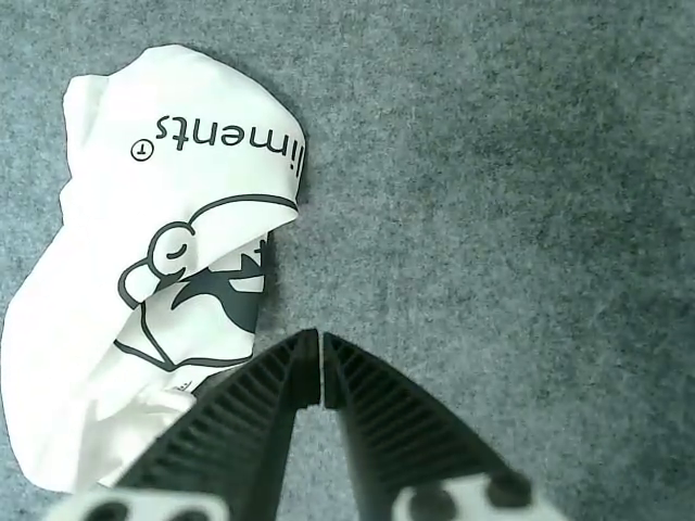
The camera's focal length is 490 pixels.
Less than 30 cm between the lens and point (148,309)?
yep

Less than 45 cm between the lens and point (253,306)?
yep

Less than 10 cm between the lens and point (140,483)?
yep

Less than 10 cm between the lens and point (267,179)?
nope

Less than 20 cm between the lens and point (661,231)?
nope

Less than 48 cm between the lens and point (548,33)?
yep

